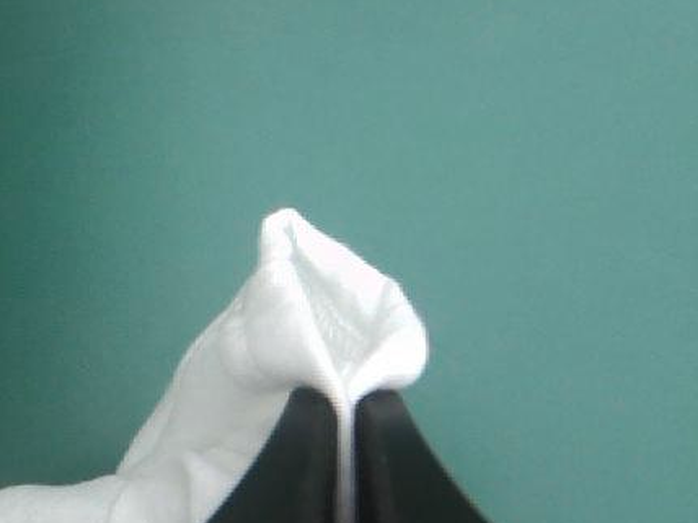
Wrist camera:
Input: In this picture, how far from the camera is the spot at pixel (428, 176)? In cm, please.
Output: 26.8 cm
Input: depth of the spot at pixel (687, 434)
In cm, please.
Output: 25.6 cm
Input: At what distance from the camera does the spot at pixel (463, 515) appear? In cm, please.
Output: 8.6 cm
Input: Estimate the distance between the camera and the spot at pixel (521, 514). In cm, please.
Output: 24.9 cm
